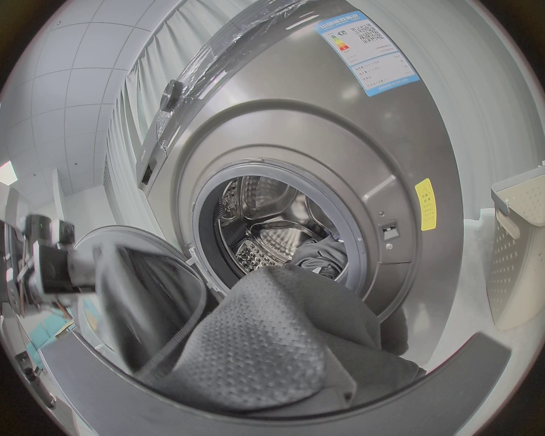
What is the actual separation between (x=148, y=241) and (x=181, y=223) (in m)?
0.094

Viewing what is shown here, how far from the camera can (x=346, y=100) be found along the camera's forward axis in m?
0.111

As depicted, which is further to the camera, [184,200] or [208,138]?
[184,200]

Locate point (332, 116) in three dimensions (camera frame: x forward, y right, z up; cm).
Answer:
(12.5, 6.1, 10.2)

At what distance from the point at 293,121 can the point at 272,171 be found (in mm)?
62

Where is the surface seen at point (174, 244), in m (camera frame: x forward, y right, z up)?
(0.358, -0.269, -0.074)

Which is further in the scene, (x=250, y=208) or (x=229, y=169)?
(x=250, y=208)

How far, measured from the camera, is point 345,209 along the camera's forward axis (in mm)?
155

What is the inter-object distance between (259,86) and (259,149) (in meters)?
0.078

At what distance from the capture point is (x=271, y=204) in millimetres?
525

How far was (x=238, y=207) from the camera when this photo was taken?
1.910 feet

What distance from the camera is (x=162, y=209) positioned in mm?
325

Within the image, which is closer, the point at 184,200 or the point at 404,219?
the point at 404,219

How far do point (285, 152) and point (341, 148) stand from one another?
6.4cm

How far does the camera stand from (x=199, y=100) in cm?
16.9

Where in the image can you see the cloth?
(272, 340)

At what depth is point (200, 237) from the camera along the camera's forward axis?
11.41 inches

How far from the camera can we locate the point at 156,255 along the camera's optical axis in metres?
0.277
